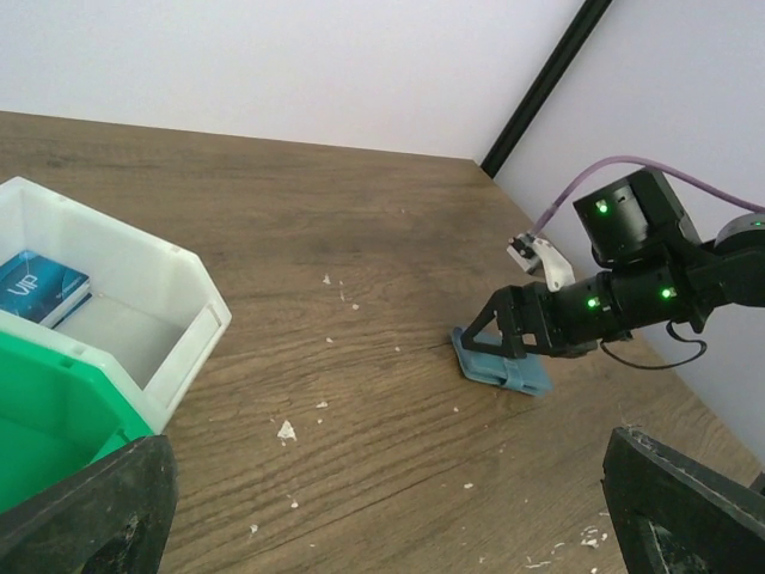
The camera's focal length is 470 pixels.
the blue VIP card lateral offset from the fingertips:
0.262 metres to the left
forward reach from the fingertips to the blue VIP card:
0.245 metres
